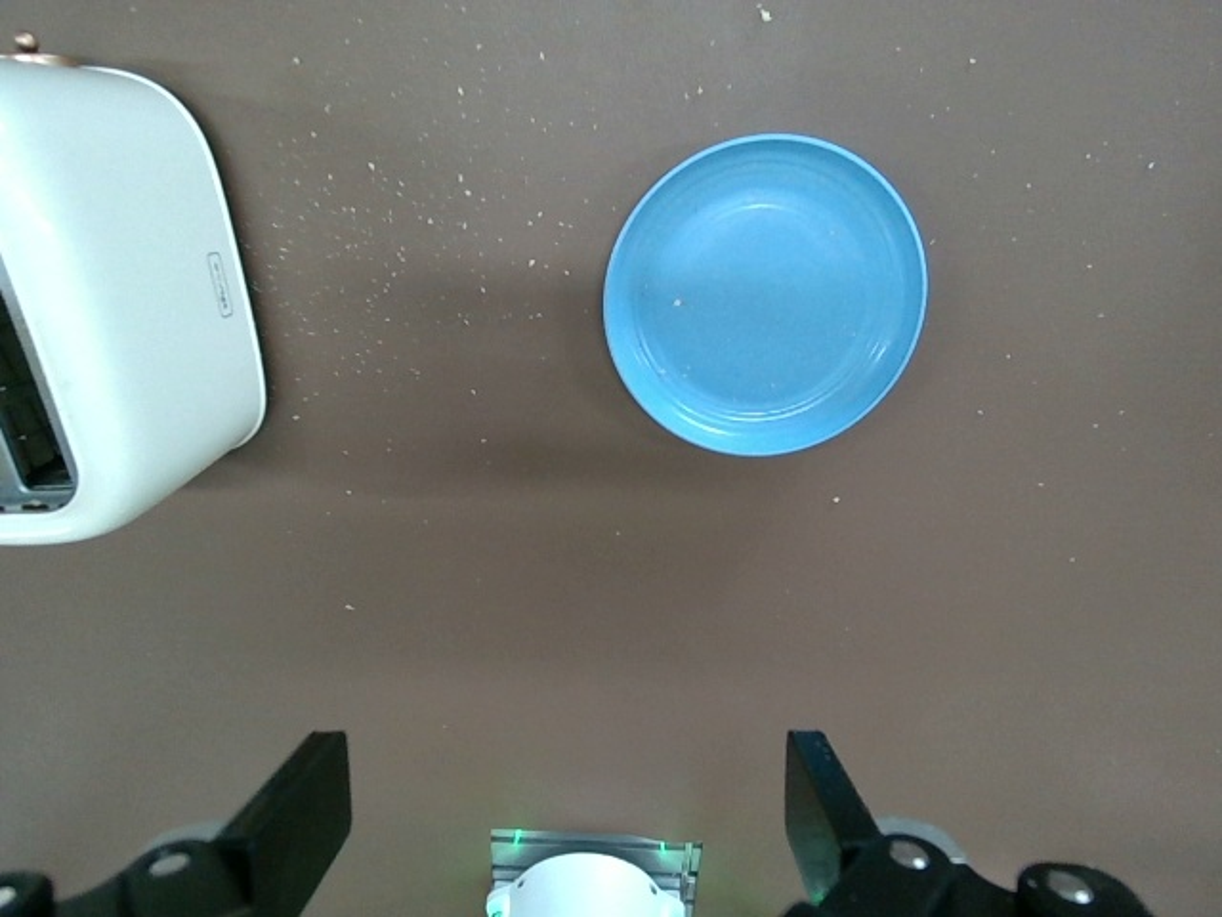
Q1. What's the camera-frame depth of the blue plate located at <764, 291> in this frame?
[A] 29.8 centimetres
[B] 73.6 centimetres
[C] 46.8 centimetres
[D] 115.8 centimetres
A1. C

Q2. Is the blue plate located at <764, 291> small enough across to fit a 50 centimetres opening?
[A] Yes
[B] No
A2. A

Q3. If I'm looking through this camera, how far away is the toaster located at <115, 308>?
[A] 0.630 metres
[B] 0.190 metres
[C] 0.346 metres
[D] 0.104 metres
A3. C

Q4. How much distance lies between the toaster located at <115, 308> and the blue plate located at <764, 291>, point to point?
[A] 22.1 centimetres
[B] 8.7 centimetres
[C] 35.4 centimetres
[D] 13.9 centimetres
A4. C

